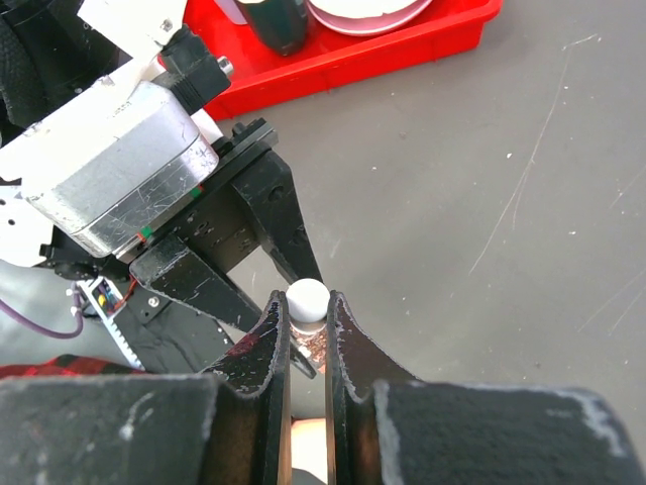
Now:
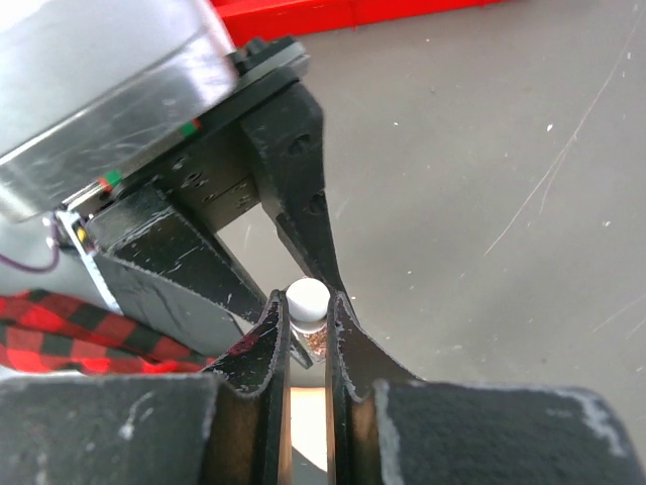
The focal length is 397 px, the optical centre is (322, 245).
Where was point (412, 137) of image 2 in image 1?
[390, 178]
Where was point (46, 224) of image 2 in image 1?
[69, 294]
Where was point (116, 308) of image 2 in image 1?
[138, 364]
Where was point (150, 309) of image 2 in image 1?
[170, 362]
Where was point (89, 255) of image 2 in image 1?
[110, 318]
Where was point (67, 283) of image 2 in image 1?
[91, 347]
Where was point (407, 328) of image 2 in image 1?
[408, 351]
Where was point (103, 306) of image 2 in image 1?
[126, 364]
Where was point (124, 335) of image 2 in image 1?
hidden
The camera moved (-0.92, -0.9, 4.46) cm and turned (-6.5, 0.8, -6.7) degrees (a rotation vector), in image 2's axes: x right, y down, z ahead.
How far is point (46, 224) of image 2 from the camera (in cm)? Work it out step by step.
In image 1: (69, 294)
Lens distortion: small
With the camera's turn undone = (69, 294) rotated by (6.5, -0.8, 6.7) degrees = (61, 219)
Disparity in x = 61 - 46 = 15 px
Pixels from centre = 61 - 322 = -261 px
Depth = (focal length * move right - pixels from centre * move ahead) / disparity = (397 * (-0.92) - (-261) * 4.46) / 15 = (-365.24 - (-1164.06)) / 15 = 798.82 / 15 = 53.3 cm
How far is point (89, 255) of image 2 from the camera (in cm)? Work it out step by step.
In image 1: (110, 318)
Lens distortion: small
With the camera's turn undone = (110, 318) rotated by (6.5, -0.8, 6.7) degrees = (101, 247)
Disparity in x = 101 - 89 = 12 px
Pixels from centre = 101 - 322 = -221 px
Depth = (focal length * move right - pixels from centre * move ahead) / disparity = (397 * (-0.92) - (-221) * 4.46) / 12 = (-365.24 - (-985.66)) / 12 = 620.42 / 12 = 51.7 cm
